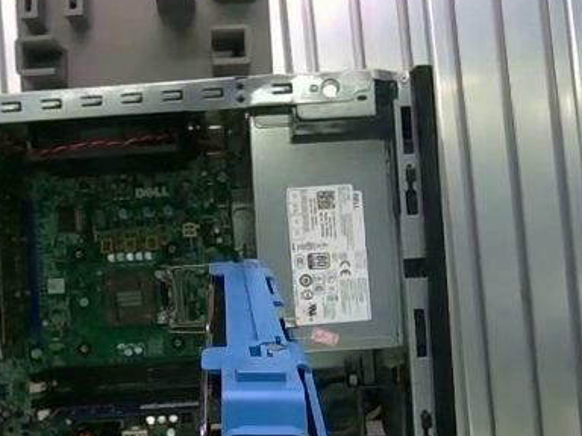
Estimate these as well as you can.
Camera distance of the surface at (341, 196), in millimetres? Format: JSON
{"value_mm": 346}
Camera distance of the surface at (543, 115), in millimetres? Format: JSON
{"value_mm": 537}
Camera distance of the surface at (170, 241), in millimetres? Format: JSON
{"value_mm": 470}
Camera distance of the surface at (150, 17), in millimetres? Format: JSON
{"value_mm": 488}
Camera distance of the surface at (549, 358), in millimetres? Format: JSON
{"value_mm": 529}
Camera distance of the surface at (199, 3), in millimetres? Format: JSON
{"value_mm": 494}
